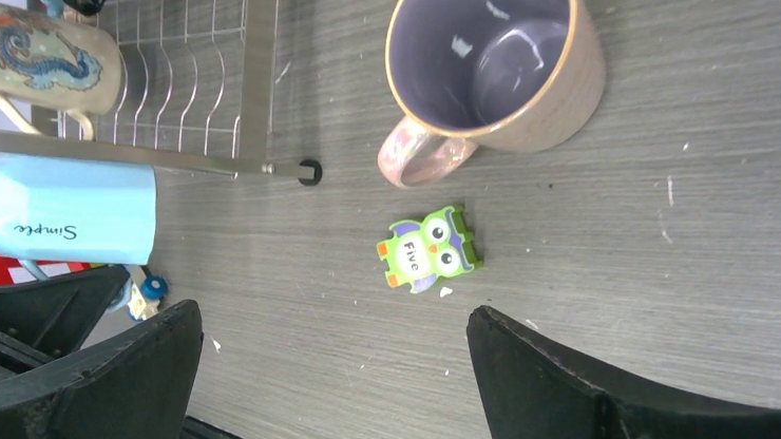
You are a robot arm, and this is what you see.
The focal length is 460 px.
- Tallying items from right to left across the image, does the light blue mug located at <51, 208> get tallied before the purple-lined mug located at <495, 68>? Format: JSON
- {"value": "no"}
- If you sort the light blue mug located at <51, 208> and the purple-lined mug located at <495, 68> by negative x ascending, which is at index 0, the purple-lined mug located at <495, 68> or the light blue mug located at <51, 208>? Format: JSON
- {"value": "the purple-lined mug"}
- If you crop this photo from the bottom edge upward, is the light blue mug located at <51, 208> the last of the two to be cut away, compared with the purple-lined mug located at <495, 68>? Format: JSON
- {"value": "no"}
